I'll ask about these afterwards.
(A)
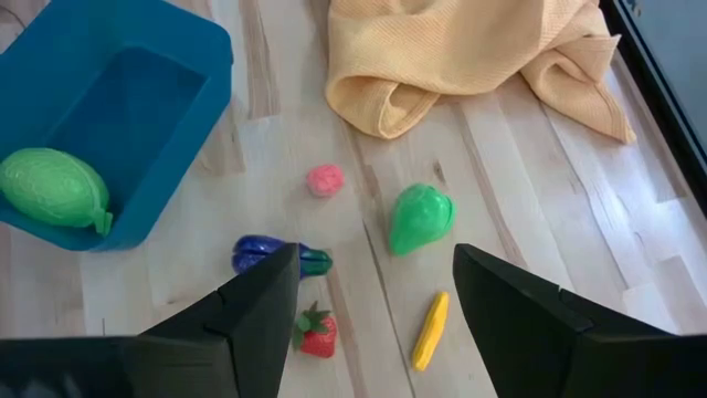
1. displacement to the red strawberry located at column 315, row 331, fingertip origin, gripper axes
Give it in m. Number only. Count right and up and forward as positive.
(-0.037, -0.124, 0.111)
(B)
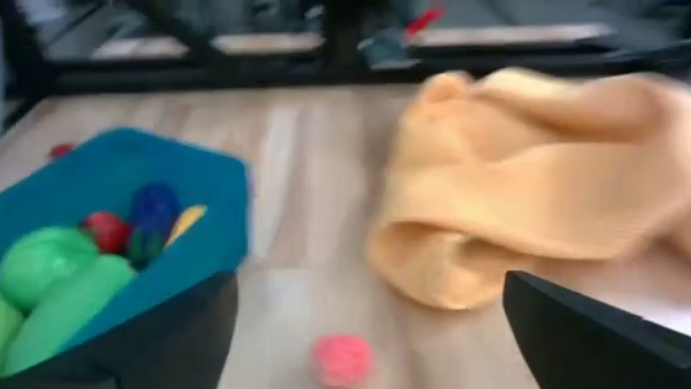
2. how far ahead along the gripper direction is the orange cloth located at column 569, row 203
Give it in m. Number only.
0.173
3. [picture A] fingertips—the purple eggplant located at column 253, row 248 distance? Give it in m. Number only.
0.174
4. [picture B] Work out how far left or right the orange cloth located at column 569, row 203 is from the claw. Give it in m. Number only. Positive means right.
0.148
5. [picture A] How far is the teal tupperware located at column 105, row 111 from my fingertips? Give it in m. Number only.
0.305
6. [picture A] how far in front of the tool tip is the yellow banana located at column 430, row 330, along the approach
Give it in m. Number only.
0.137
